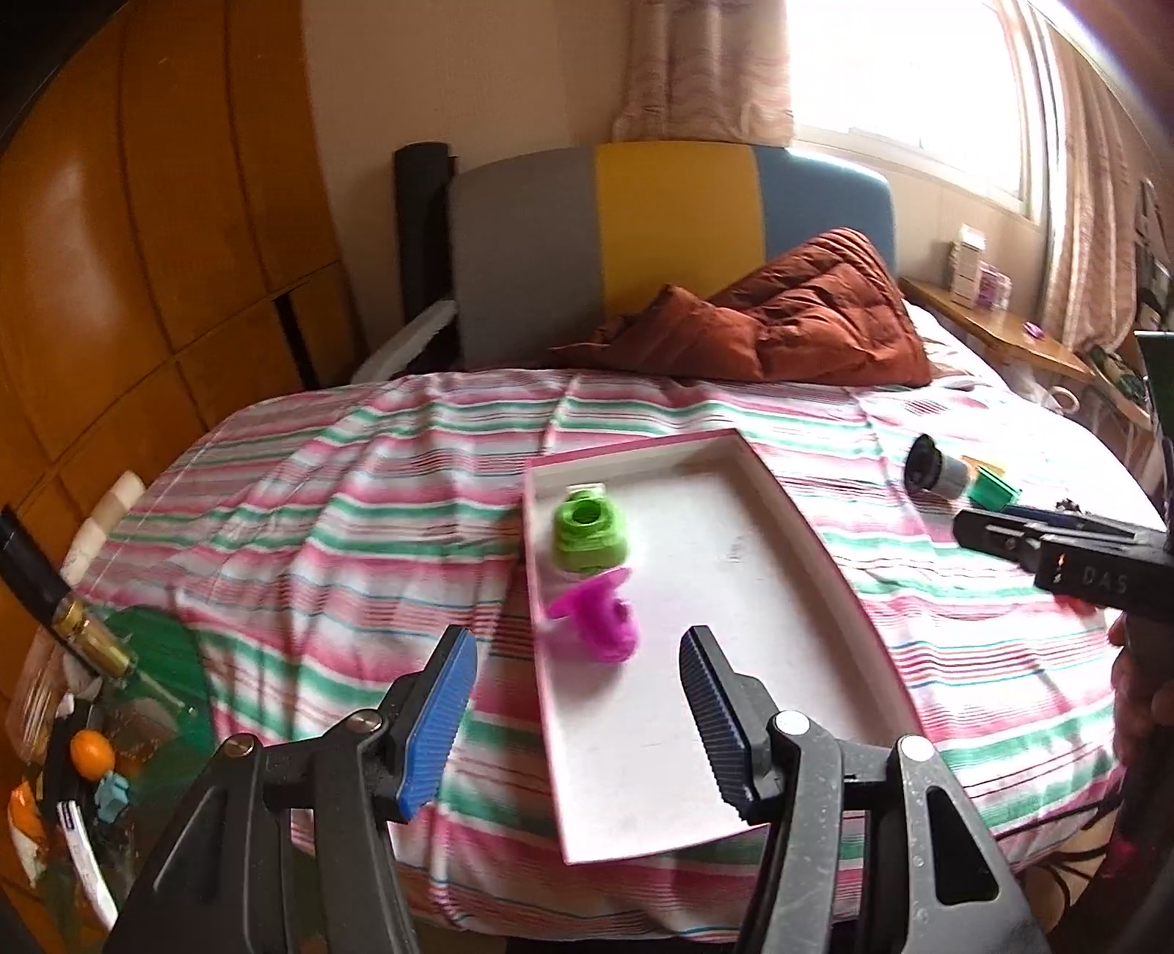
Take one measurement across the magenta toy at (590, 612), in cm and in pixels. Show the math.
Real size ≈ 4.7 cm
Opposite edges: (586, 579), (597, 661)
Size in pixels = sqrt((597 - 586)^2 + (661 - 579)^2) = 83 px
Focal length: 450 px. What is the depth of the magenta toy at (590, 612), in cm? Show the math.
Distance = focal length * real size / size in pixels = 450 * 4.7 / 83 = 25.5 cm
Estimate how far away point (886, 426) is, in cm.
41.4
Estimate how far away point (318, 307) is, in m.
1.11
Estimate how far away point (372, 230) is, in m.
1.14
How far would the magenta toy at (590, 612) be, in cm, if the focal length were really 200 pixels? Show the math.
Distance = focal length * real size / size in pixels = 200 * 4.7 / 83 = 11.3 cm
